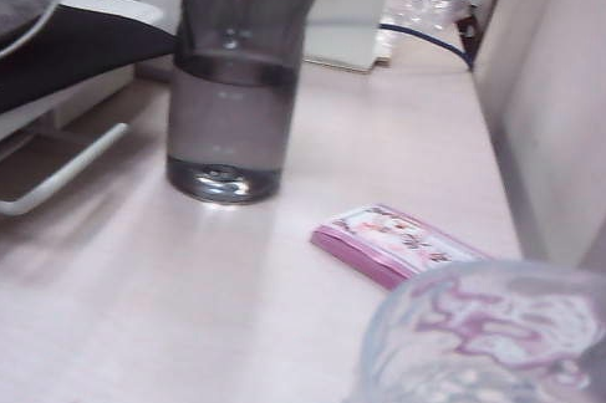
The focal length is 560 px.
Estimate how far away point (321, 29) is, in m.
0.559
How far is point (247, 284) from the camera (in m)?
0.258
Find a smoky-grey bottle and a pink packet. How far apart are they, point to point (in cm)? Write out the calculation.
Smoky-grey bottle: pixel (233, 77), depth ≈ 28.1 cm
Pink packet: pixel (395, 241), depth ≈ 28.4 cm
Gap across the image ≈ 11.5 cm
Depth gap = 28.4 - 28.1 = 0.3 cm
Total distance = sqrt(gap across the image^2 + depth gap^2) = sqrt(11.5^2 + 0.3^2) = 11.5 cm
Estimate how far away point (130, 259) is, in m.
0.264
